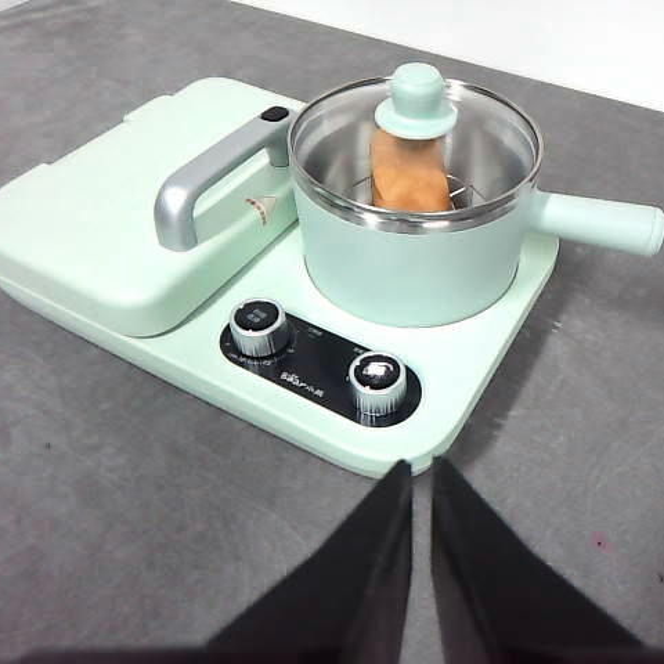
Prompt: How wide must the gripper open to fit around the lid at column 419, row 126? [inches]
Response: ~4.0 in

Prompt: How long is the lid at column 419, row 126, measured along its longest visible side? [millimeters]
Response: ~156 mm

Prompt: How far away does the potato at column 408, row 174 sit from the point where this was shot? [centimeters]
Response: ~38.2 cm

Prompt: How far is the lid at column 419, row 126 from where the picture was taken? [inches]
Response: ~14.4 in

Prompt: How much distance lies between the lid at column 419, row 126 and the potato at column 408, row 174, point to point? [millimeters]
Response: ~30 mm

